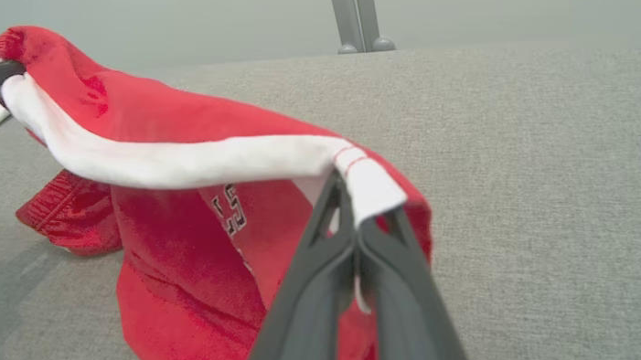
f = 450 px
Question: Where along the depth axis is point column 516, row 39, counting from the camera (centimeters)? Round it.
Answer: Approx. 72 centimeters

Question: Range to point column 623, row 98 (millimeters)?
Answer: Approx. 314 millimeters

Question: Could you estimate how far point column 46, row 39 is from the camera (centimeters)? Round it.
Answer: Approx. 27 centimeters

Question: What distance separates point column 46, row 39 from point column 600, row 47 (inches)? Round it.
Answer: Approx. 17 inches

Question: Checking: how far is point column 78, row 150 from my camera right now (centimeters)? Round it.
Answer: Approx. 19 centimeters

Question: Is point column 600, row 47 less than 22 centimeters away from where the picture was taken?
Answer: No

